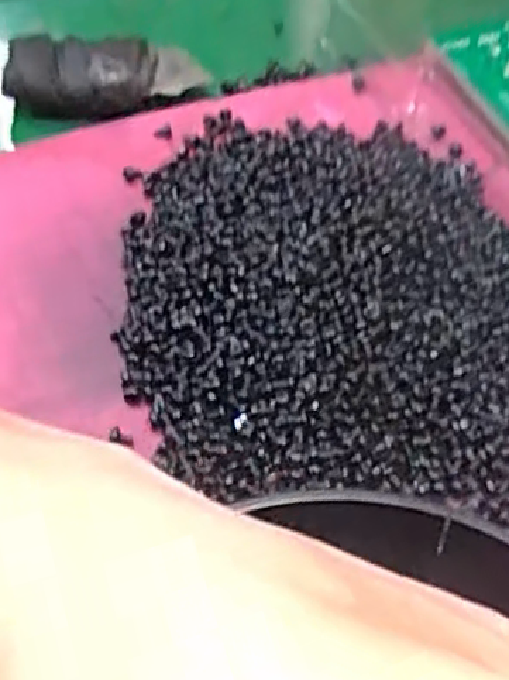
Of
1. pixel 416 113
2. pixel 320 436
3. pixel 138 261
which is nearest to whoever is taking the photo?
pixel 320 436

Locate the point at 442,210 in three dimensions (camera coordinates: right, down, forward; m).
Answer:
(0.057, -0.039, 0.280)

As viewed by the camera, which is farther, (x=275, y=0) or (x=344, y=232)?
(x=275, y=0)

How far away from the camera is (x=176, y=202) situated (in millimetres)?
293

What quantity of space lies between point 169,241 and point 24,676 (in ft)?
0.557

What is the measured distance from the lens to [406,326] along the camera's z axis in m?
0.255

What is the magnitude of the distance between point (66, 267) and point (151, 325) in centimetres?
4.2

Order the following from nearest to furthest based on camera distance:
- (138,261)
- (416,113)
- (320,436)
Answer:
1. (320,436)
2. (138,261)
3. (416,113)

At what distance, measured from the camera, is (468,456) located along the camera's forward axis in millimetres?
246

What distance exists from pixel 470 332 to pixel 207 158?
0.106m

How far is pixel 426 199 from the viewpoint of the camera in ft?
0.918

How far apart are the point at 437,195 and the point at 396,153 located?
3.4cm

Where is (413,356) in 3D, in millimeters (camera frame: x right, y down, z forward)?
(44, 5, 251)

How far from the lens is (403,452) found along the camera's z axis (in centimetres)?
24.4

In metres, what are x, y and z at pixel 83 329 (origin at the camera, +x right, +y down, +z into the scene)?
(-0.050, -0.003, 0.272)

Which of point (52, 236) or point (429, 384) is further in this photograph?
point (52, 236)

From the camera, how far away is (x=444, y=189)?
0.955ft

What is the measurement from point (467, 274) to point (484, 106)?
85mm

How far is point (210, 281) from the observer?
0.264 metres

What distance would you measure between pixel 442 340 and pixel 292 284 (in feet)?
0.148

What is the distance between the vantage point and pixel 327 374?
0.244 metres

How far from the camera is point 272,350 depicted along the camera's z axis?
248 mm

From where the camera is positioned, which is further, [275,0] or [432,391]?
[275,0]
